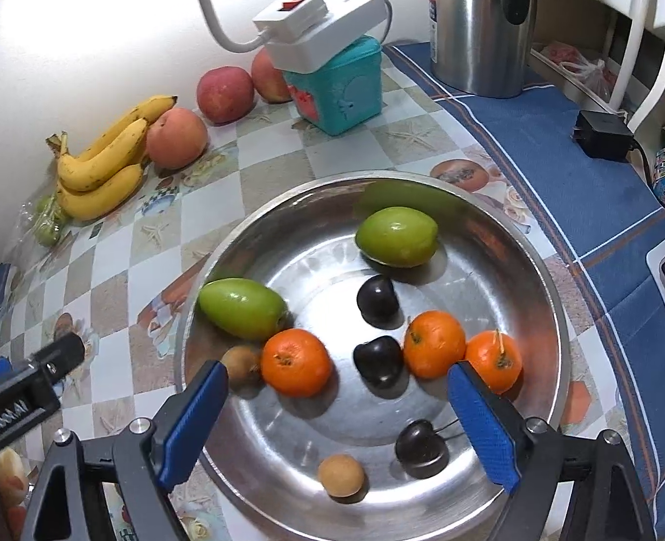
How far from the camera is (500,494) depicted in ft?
0.332

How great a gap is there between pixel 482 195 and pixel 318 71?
0.545ft

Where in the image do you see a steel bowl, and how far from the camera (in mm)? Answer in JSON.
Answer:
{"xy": [509, 249], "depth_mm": 166}

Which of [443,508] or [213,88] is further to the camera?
[213,88]

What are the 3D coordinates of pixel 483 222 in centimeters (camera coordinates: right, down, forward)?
(9.7, -3.2, 17.6)

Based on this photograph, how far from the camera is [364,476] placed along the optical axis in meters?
0.146

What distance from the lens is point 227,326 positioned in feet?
0.579

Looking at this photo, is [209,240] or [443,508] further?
[209,240]

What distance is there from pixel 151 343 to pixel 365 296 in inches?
6.98

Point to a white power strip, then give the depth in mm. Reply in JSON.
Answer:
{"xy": [322, 37], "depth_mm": 176}

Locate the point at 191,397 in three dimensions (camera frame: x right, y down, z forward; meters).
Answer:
(-0.045, 0.040, 0.082)

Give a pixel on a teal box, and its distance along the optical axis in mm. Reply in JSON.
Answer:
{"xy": [337, 86], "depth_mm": 225}

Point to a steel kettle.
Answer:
(479, 17)

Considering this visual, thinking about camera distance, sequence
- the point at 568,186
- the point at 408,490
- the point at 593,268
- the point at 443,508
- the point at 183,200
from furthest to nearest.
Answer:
the point at 183,200 → the point at 568,186 → the point at 593,268 → the point at 408,490 → the point at 443,508

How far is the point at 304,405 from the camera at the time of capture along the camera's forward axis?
0.566ft

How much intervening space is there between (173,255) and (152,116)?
20.1cm

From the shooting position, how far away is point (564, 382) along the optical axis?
11.8 cm

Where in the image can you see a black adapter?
(602, 135)

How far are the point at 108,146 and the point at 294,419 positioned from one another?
36.0cm

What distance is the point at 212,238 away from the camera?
0.801 ft

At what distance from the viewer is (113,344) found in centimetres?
21.8

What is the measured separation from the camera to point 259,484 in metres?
0.138
